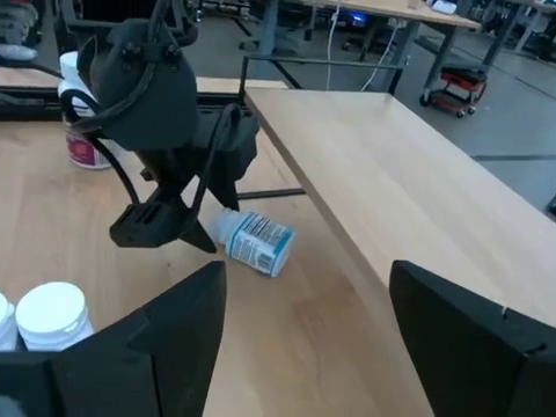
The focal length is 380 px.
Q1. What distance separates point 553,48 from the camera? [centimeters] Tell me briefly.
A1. Around 474.8 cm.

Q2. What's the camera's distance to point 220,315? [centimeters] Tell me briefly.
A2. I'd estimate 9.6 cm.

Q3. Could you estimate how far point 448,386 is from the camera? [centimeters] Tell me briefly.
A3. It's roughly 7.7 cm from the lens.

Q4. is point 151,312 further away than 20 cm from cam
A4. no

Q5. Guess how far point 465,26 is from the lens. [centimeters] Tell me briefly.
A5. I'd say 269.7 cm.

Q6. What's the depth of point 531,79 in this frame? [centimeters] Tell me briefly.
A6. I'd say 441.7 cm.

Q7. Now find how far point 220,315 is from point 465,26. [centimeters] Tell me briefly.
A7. Around 322.1 cm.

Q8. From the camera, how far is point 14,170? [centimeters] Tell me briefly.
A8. Approximately 43.5 cm.

